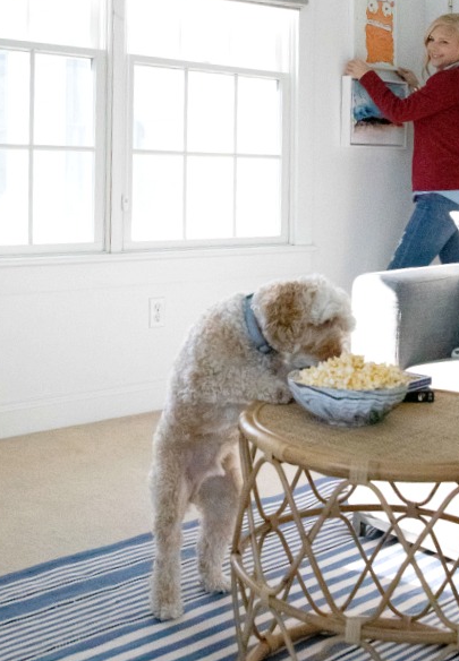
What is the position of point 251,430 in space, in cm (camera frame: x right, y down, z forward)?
(4, 17, 154)

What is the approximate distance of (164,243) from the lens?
12.0ft

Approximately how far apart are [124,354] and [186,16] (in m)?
1.47

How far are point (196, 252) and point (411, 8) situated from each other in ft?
6.01

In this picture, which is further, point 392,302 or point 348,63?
point 348,63

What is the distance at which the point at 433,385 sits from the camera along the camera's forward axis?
7.32ft

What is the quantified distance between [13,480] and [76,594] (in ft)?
2.80

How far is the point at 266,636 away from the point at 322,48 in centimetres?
302

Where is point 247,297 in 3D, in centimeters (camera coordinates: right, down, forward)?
(4, -7, 186)

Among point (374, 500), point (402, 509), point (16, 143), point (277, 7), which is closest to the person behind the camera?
point (402, 509)

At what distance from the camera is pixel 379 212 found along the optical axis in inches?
173

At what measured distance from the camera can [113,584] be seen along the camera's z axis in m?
2.10

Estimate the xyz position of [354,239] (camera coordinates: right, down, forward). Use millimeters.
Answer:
(620, -455, 4316)

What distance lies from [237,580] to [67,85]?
90.3 inches

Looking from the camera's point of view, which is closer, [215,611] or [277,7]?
[215,611]

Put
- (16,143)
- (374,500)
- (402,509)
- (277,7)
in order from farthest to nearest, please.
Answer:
(277,7)
(16,143)
(374,500)
(402,509)

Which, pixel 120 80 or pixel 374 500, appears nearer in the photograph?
pixel 374 500

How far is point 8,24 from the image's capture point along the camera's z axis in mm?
3156

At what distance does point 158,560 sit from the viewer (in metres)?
1.91

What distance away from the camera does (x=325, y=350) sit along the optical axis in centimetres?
174

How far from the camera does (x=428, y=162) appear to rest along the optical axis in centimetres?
396

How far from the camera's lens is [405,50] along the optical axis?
4387mm

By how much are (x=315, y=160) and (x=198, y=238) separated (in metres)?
0.75
